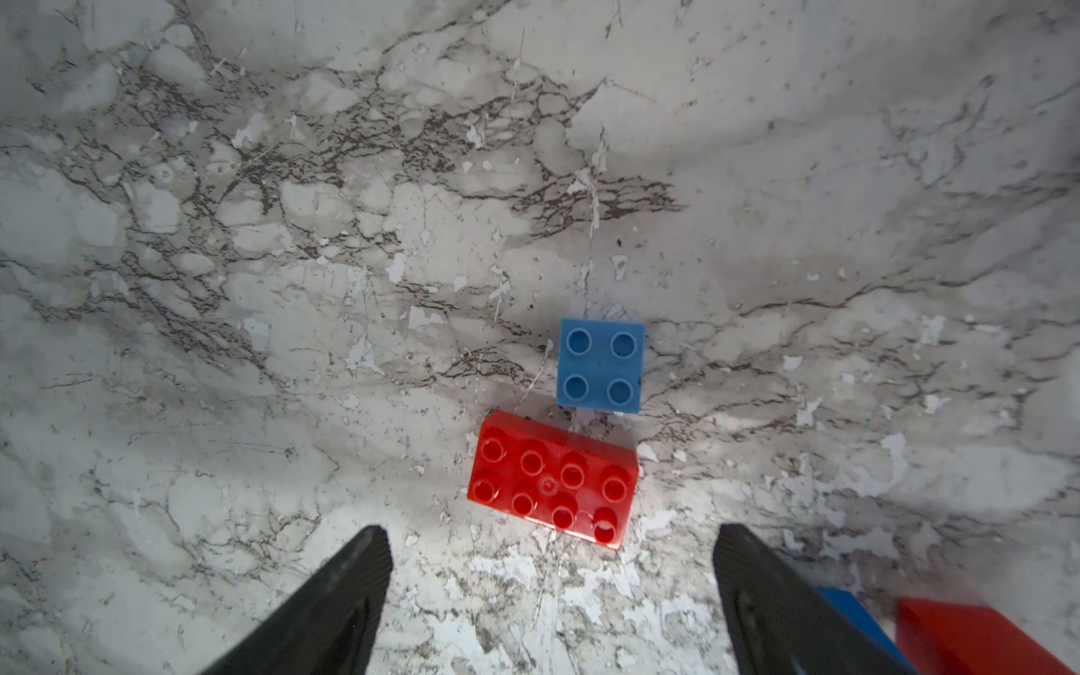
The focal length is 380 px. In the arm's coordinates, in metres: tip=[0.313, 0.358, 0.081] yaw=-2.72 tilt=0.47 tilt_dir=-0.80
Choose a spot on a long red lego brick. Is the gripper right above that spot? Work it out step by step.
Long red lego brick: pixel (560, 479)
Spot straight below the gripper: (567, 476)
Offset right in the image ≈ -0.003 m
Offset up in the image ≈ -0.003 m
Image right, in the arm's axes = (cos(yaw), sin(yaw)) = (cos(-2.72), sin(-2.72)) = (-0.912, -0.409)
Image up, in the arm's axes = (-sin(yaw), cos(yaw)) = (0.409, -0.912)
Move = offset right × image right + offset up × image up = -0.003 × (-0.912, -0.409) + (-0.003) × (0.409, -0.912) = (0.002, 0.004) m
New position = tip + move = (0.313, 0.358) + (0.002, 0.004) = (0.315, 0.362) m
Distance to move = √(0.002² + 0.004²) = 0.004 m
Lined up (within 0.02 m)? 0.004 < 0.02, so yes
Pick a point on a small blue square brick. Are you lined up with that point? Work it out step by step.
Small blue square brick: pixel (602, 347)
Spot straight below the gripper: (567, 476)
Offset right in the image ≈ 0.012 m
Offset up in the image ≈ 0.045 m
Image right, in the arm's axes = (cos(yaw), sin(yaw)) = (cos(-2.72), sin(-2.72)) = (-0.912, -0.409)
Image up, in the arm's axes = (-sin(yaw), cos(yaw)) = (0.409, -0.912)
Move = offset right × image right + offset up × image up = 0.012 × (-0.912, -0.409) + 0.045 × (0.409, -0.912) = (0.007, -0.046) m
New position = tip + move = (0.313, 0.358) + (0.007, -0.046) = (0.320, 0.312) m
Distance to move = √(0.007² + (-0.046)²) = 0.047 m
Lined up (within 0.02 m)? 0.047 ≥ 0.02, so no
